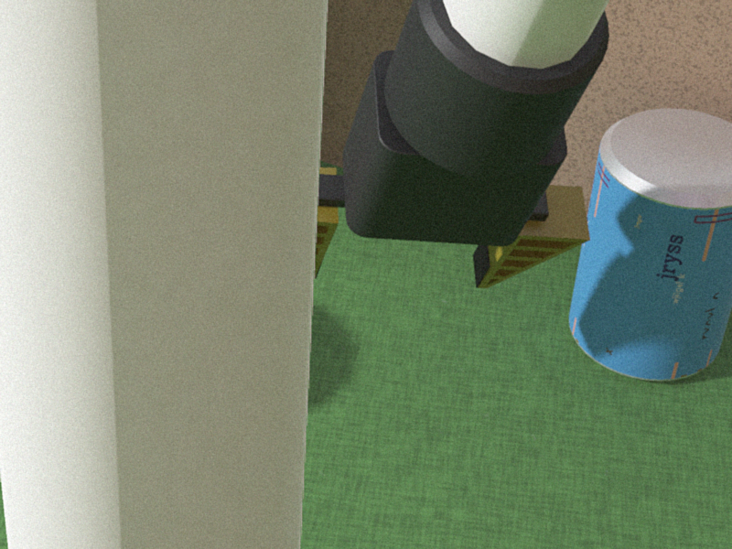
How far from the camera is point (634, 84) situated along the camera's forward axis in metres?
0.620

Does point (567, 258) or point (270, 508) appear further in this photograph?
point (567, 258)

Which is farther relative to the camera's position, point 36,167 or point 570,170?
point 570,170

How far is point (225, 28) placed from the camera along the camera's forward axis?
0.491 ft

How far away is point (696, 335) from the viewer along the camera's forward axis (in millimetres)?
592

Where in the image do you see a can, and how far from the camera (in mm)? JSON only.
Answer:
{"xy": [657, 246], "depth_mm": 559}

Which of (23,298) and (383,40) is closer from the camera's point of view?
(23,298)

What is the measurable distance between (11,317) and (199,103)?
0.142ft

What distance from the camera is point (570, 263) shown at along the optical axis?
0.678 metres

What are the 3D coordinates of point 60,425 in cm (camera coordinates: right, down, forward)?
(-4.2, 2.1, 17.7)

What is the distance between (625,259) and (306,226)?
0.414 metres

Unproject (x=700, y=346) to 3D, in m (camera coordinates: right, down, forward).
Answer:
(0.155, 0.033, 0.599)

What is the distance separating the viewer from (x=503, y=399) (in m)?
0.601

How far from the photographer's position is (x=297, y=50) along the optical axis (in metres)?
0.160

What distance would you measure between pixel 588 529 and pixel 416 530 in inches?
2.86

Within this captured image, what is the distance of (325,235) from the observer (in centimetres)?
49.8

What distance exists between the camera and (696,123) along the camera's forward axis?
583 mm

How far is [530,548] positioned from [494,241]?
5.36 inches
